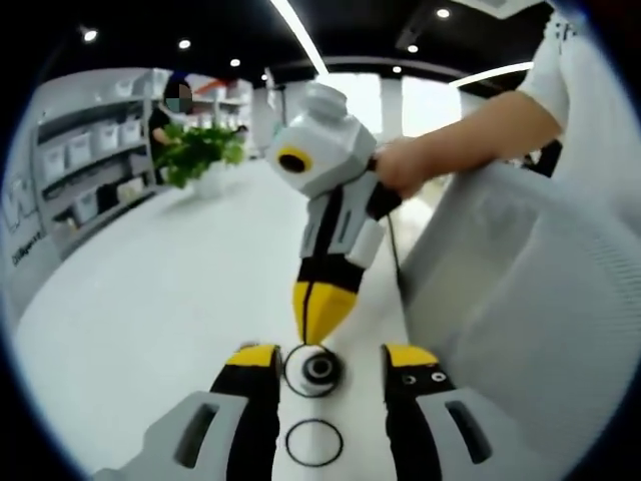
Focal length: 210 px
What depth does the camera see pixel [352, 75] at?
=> about 3.581 m
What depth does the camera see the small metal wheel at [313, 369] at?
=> about 0.154 m
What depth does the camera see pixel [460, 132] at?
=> about 0.171 m
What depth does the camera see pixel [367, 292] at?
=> about 0.257 m
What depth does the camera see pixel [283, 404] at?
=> about 0.140 m
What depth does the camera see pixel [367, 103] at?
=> about 3.840 m
